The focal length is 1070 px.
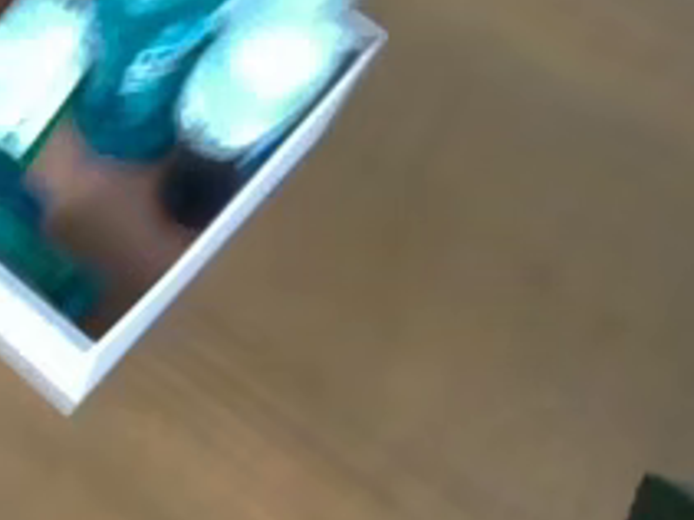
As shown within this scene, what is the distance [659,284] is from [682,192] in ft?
0.19

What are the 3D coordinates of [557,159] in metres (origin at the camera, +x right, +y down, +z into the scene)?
(0.104, -0.054, 0.598)

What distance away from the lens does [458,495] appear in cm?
51.3

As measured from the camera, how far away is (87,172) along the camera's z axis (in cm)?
51.2

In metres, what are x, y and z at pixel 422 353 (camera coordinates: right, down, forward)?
(0.031, 0.043, 0.533)

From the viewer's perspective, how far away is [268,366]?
507 millimetres

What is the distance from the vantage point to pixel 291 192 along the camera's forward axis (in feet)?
1.78

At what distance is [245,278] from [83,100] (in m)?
0.12

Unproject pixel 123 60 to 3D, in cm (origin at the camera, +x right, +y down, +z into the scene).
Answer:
(-9.2, -8.3, 43.5)

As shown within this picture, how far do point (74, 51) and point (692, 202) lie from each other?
328 mm

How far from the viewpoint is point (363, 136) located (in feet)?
1.86

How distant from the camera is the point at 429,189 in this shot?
22.35 inches

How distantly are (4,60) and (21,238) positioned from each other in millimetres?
88

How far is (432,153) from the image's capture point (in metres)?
0.58

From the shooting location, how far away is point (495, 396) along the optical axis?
21.12 inches

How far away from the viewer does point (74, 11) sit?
1.674ft

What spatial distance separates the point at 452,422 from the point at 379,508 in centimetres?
5.4
